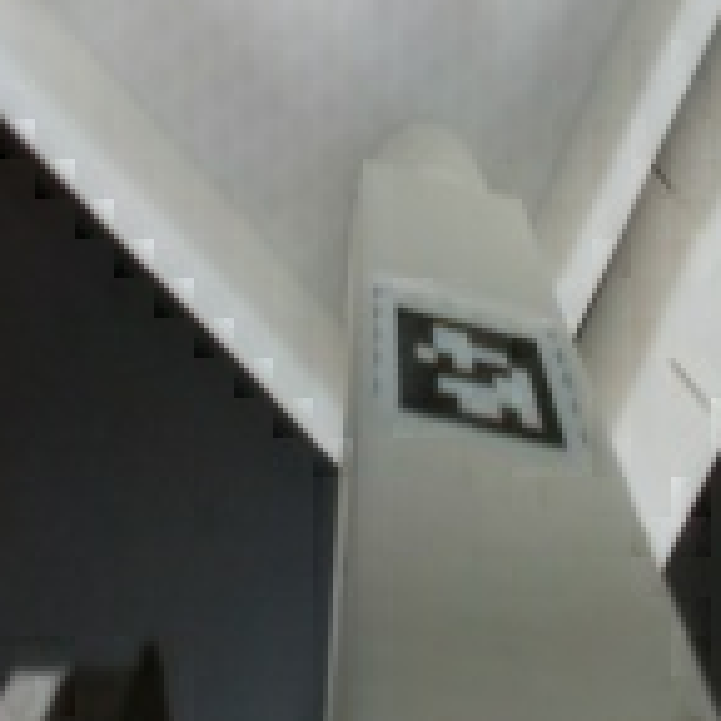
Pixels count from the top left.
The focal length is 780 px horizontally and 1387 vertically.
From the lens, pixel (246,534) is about 19.7 cm away.
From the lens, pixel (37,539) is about 19.7 cm away.
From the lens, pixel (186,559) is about 19.8 cm away.
